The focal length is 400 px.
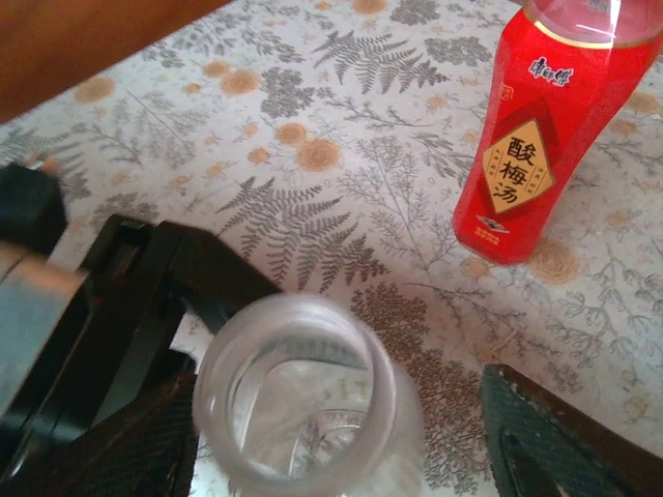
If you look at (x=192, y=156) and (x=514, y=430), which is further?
(x=192, y=156)

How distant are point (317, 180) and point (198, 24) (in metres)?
0.317

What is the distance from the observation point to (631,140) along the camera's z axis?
1.141 ft

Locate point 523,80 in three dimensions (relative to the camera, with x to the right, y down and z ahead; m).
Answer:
(0.086, -0.077, 0.180)

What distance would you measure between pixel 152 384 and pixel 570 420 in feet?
0.411

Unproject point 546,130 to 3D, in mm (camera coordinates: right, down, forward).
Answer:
(102, -58, 192)

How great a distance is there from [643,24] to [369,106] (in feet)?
0.884

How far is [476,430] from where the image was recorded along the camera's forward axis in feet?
0.805

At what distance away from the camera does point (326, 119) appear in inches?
15.67

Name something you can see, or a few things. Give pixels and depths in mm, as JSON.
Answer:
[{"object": "desk", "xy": [342, 155], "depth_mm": 372}, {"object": "red bottle", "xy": [539, 135], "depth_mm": 196}]

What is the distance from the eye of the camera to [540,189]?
8.74 inches

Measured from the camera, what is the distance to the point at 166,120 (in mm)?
422

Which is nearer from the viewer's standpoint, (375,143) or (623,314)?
(623,314)

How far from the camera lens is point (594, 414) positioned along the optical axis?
0.243 meters

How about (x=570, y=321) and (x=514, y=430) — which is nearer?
(x=514, y=430)

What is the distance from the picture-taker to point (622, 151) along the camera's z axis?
13.48 inches

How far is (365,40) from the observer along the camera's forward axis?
1.504ft

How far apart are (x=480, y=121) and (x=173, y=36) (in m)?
0.392
